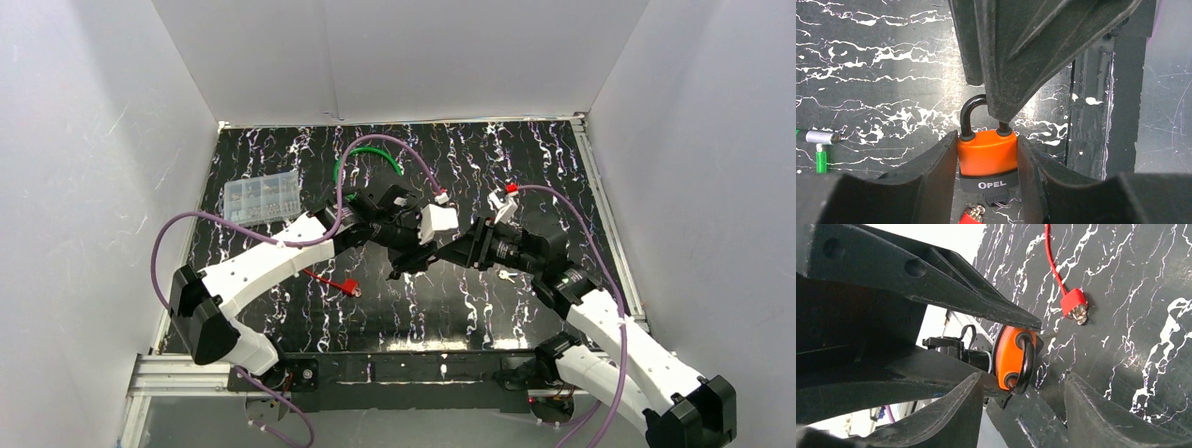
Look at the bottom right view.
The camera's distance to the red lead at (1074,304) comes out to 39.0 cm.
As far as I can tell, point (845,313) is 14.9 cm from the camera.
Point (1042,317) lies at roughly 48.2 cm from the camera.
Measured in 3D, the distance from the red lead at (1074,304) to point (845,313) is 30.4 cm.
Point (1113,338) and point (962,267) are 23.4 cm apart.
The z-distance from the camera to point (832,354) is 15.5 cm.
The distance from the camera to point (1113,338) is 34.6 cm.
